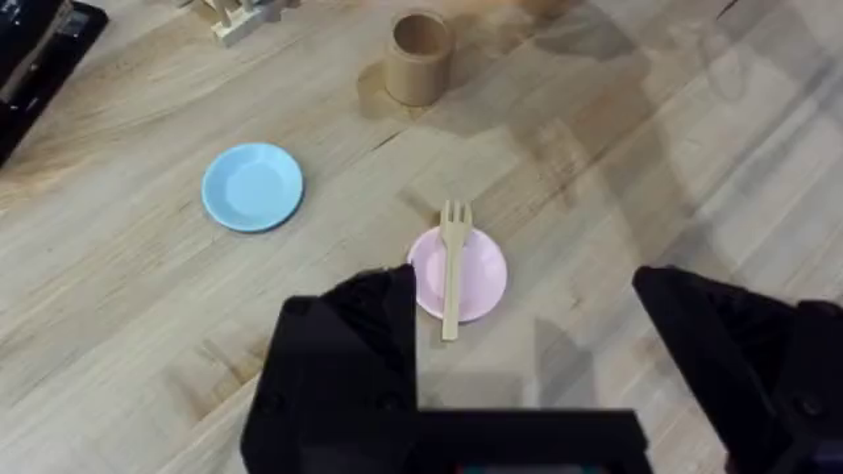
From this photo, how wide is the blue plate at (253,182) in cm?

8

distance from the blue plate at (253,182) to the fork at (455,217) in cm?

17

What's the depth to the blue plate at (253,182) in cm?

39

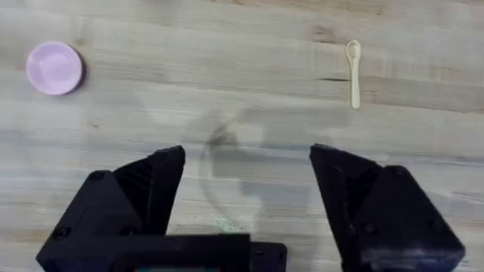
From this photo, how wide is the pink plate at (54,64) in cm?

8

distance from the pink plate at (54,64) to the small wooden spoon at (353,46) in cm?

47

What's the depth to the pink plate at (54,64) in cm?

42

